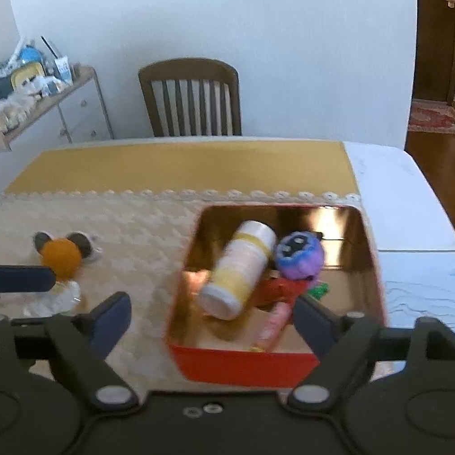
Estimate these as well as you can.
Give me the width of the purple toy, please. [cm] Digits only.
5.1
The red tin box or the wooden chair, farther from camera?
wooden chair
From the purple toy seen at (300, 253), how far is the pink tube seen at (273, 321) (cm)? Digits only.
7.0
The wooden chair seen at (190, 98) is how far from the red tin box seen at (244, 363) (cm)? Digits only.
113.5
